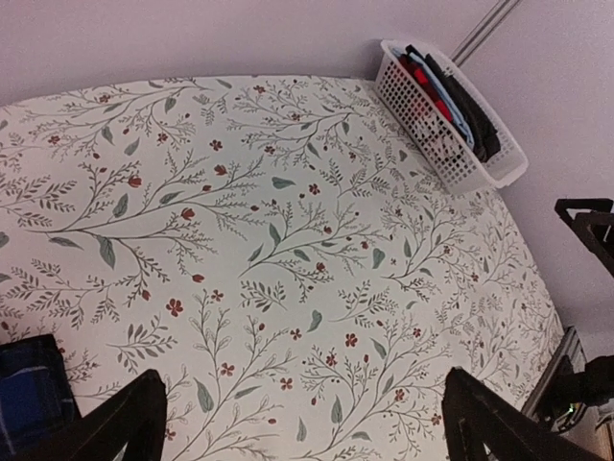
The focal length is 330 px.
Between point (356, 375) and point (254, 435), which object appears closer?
point (254, 435)

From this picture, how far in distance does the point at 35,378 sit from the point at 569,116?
93.2cm

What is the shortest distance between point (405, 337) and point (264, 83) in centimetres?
43.8

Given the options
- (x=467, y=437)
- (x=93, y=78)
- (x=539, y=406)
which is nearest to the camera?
(x=467, y=437)

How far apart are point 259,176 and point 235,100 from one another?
13.9 cm

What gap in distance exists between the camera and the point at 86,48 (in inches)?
12.53

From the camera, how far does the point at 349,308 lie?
377 mm

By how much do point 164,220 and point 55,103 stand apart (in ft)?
0.788

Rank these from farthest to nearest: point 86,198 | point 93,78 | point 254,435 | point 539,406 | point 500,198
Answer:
point 500,198, point 539,406, point 93,78, point 86,198, point 254,435

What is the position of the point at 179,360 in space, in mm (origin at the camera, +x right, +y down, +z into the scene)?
(-117, 127, 277)

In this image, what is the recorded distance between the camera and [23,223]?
25.8 cm

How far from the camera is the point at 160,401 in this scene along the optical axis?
0.088 m

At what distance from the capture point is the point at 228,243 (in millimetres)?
353

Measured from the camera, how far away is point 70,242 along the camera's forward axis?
0.907 ft

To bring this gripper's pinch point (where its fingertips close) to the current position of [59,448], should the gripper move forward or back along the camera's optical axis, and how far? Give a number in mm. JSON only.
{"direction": "back", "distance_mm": 48}

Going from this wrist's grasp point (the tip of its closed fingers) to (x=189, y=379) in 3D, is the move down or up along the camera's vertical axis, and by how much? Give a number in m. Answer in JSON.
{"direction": "down", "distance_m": 0.093}

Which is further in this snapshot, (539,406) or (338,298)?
(539,406)

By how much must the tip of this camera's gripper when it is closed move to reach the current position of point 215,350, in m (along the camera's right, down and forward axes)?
(-0.087, 0.069, 0.202)

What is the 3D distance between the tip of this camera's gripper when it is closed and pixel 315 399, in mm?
253

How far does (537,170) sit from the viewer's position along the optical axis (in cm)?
62.4

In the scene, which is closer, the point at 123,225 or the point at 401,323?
the point at 123,225

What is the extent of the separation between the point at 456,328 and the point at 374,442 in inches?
8.32

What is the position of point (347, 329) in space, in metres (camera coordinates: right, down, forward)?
(0.051, 0.120, 0.363)

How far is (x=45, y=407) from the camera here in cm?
16.8

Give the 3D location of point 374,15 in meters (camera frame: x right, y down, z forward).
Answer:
(0.127, -0.377, 0.497)

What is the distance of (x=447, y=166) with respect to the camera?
536 millimetres

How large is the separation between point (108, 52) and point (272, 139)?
10.50 inches
